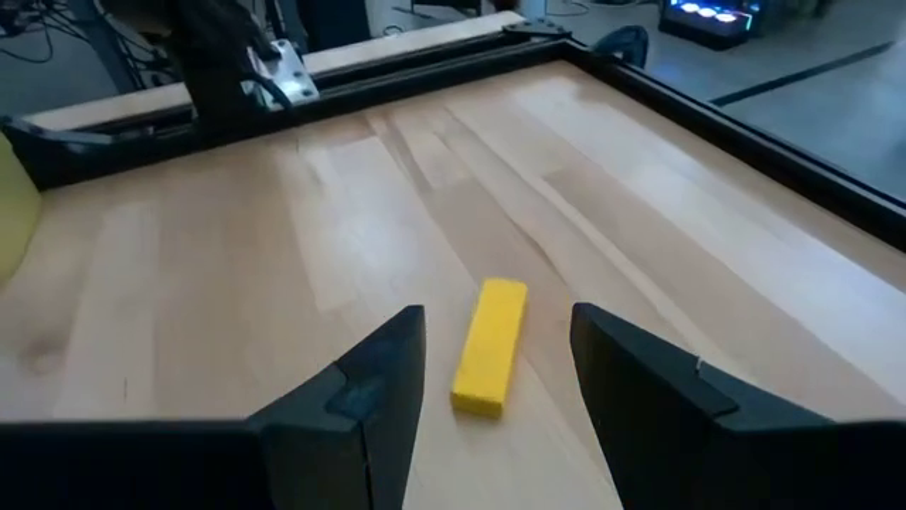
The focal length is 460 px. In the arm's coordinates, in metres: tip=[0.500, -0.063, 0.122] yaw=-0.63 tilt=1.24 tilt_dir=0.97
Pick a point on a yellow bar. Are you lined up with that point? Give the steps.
Yellow bar: at (489, 352)
Going straight down, the gripper lands: below the picture
Error right in the picture ≈ -0.002 m
Error up in the picture ≈ 0.075 m
Picture right, in the arm's axes = (cos(yaw), sin(yaw)) = (cos(-0.63), sin(-0.63)) = (0.808, -0.589)
Picture up, in the arm's axes = (-sin(yaw), cos(yaw)) = (0.589, 0.808)
Move = error right · picture right + error up · picture up = -0.002 · (0.808, -0.589) + 0.075 · (0.589, 0.808) = (0.043, 0.062) m
Target = tip + move = (0.500, -0.063) + (0.043, 0.062) = (0.543, -0.001) m
Length of the move = √(0.043² + 0.062²) = 0.075 m
Lined up (within 0.02 m)? 0.075 ≥ 0.02, so no
